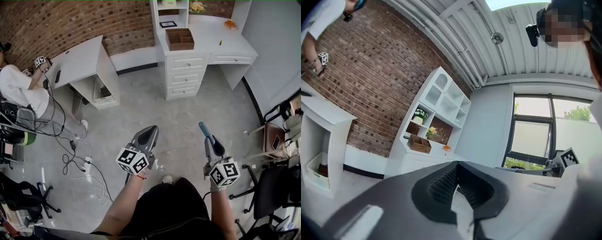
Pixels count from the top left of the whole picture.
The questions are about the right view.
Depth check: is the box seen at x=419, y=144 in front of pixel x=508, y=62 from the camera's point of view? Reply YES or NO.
YES
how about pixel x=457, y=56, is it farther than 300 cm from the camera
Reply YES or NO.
NO
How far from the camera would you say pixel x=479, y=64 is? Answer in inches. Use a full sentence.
From where the picture was taken, pixel x=479, y=64 is about 70.4 in away.
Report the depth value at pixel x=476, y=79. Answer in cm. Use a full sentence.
In camera coordinates, pixel x=476, y=79 has a depth of 203.2 cm.
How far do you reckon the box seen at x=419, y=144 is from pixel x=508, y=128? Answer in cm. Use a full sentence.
Taking depth into account, the box seen at x=419, y=144 and pixel x=508, y=128 are 150.3 cm apart.
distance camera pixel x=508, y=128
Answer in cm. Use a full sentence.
In this image, the depth of pixel x=508, y=128 is roughly 131.1 cm.
